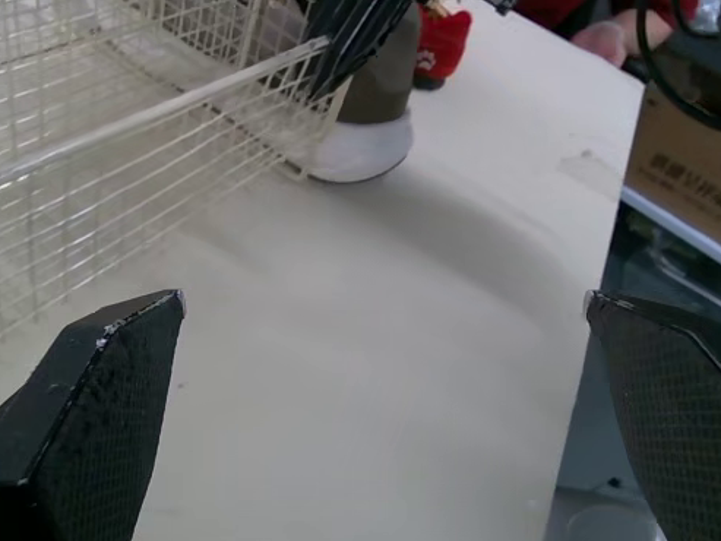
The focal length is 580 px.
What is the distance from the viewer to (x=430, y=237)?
35.7cm

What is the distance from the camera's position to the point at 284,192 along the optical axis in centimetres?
33.4

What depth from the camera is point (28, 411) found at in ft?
0.199

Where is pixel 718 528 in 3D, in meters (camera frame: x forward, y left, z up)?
(0.069, -0.042, -0.030)

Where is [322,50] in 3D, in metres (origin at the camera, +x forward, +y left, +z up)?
(0.277, 0.018, 0.106)

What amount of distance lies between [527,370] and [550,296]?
0.069m

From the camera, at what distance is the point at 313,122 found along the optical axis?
32.4 centimetres

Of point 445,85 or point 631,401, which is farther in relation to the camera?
point 445,85

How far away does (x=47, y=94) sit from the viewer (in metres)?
0.314

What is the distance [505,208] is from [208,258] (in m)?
0.221

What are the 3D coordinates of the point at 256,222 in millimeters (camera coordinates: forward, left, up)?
(311, 56, 25)

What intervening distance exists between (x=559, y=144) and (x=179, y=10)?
1.084 ft

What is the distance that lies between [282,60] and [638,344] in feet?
0.667

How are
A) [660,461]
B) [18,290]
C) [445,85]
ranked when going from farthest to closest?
[445,85]
[18,290]
[660,461]

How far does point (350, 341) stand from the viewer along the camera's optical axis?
0.282 metres

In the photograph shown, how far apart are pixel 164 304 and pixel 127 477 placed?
2.5 centimetres

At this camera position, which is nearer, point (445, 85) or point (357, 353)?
point (357, 353)

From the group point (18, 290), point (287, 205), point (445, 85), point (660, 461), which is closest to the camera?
point (660, 461)

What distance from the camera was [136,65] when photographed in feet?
1.178

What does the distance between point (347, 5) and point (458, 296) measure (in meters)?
0.165

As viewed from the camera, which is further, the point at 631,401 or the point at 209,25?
the point at 209,25

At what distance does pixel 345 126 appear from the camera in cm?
34.0

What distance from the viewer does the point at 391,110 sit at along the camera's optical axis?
1.127 feet
